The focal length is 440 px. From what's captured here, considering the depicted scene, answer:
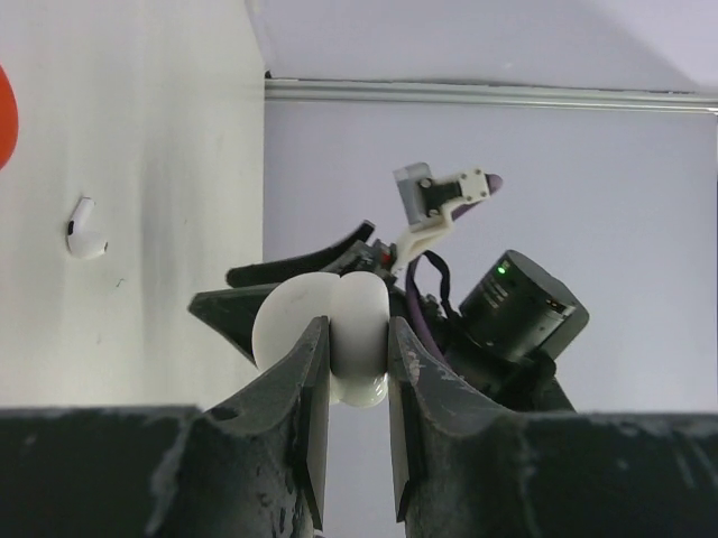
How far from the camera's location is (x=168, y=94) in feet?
1.092

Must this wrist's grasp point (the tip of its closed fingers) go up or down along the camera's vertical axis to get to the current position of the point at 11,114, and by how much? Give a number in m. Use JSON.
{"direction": "up", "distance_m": 0.071}

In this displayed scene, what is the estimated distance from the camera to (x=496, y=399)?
0.976 ft

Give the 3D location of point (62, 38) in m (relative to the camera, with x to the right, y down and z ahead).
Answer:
(-0.143, -0.108, 0.203)

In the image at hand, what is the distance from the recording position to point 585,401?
853mm

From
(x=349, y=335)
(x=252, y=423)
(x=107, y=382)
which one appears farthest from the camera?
(x=107, y=382)

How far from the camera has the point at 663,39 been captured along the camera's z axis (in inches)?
27.40

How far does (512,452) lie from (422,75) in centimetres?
86.7

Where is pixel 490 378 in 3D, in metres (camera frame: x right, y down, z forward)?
(0.084, 0.074, 0.295)

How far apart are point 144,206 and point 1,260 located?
0.130m

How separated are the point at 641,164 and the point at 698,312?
12.69 inches

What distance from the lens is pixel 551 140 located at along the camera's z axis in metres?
0.866

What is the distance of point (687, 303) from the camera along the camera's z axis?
877 mm

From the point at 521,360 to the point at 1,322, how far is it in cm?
27.9

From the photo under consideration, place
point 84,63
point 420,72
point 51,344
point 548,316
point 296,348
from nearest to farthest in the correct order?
1. point 296,348
2. point 51,344
3. point 84,63
4. point 548,316
5. point 420,72

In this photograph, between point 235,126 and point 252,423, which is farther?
point 235,126

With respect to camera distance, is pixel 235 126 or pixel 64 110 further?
pixel 235 126

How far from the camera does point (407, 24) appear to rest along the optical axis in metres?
0.657

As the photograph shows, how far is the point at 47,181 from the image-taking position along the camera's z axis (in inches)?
7.61

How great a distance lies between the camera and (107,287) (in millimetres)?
244

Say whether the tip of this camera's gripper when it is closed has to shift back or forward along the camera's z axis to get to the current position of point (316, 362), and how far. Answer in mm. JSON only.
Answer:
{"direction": "back", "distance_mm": 45}

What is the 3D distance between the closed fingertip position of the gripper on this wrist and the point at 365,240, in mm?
195

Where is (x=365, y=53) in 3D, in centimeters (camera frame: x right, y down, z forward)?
(-0.1, -36.6, 74.0)

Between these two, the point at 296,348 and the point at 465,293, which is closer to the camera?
the point at 296,348

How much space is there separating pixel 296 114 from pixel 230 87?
31.8 centimetres

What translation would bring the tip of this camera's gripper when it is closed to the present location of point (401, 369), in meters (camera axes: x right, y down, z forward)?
(0.011, 0.005, -0.047)

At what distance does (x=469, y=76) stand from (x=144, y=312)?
0.742 meters
